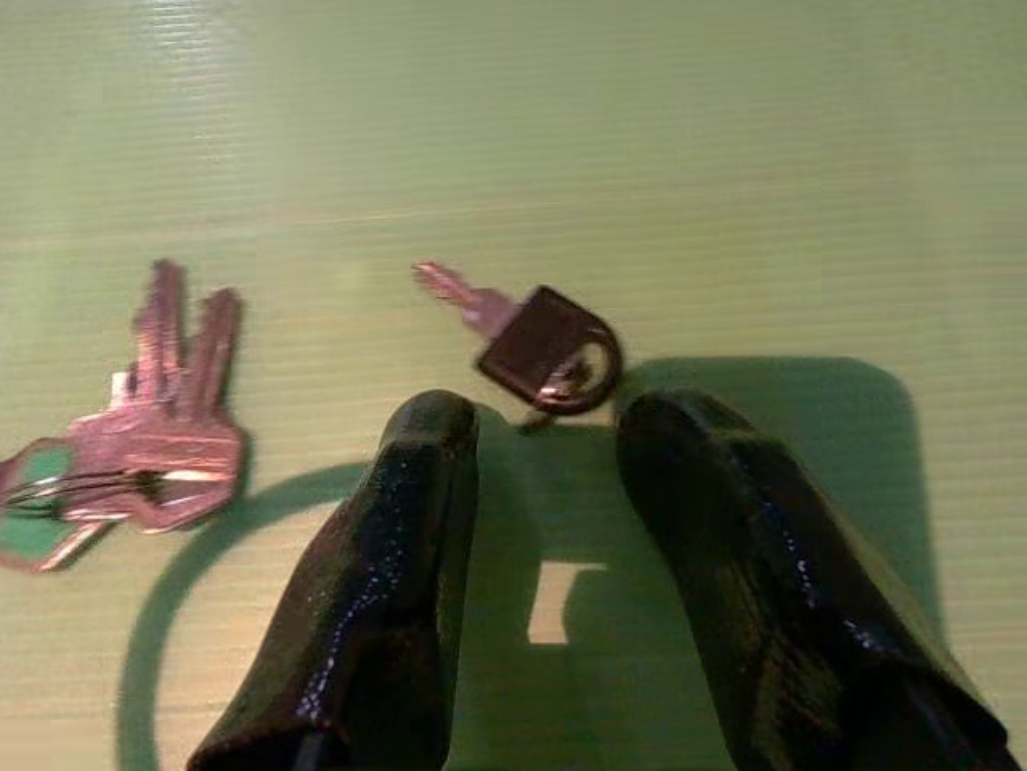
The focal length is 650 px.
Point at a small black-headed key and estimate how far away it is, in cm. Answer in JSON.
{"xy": [546, 344], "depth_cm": 11.4}
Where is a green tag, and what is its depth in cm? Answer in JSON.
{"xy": [28, 532], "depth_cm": 10.7}
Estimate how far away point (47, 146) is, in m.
0.14
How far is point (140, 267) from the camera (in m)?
0.13
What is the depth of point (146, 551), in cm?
10.7
